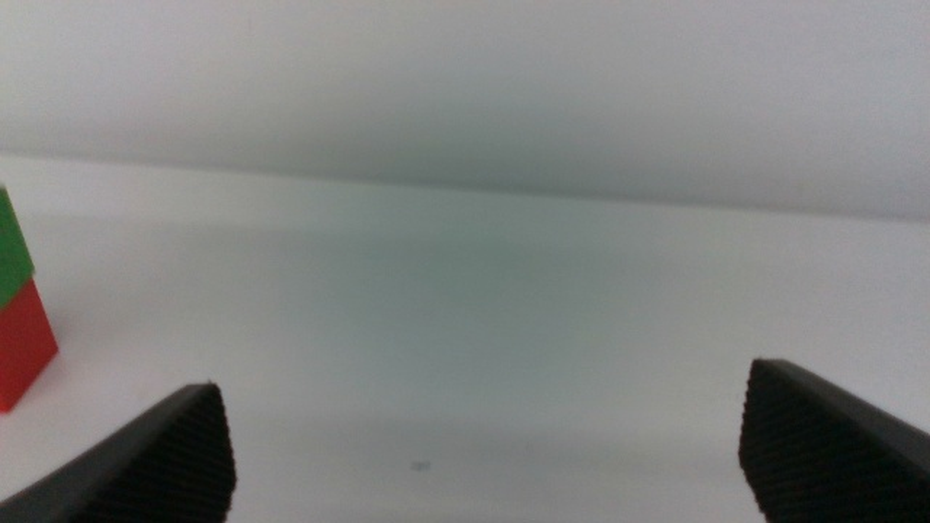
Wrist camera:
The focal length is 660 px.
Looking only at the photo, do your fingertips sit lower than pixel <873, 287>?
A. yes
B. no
A.

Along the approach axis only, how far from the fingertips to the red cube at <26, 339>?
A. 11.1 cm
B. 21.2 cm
B.

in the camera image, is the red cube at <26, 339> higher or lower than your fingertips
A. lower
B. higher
B.

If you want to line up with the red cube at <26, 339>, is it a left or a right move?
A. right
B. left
B.

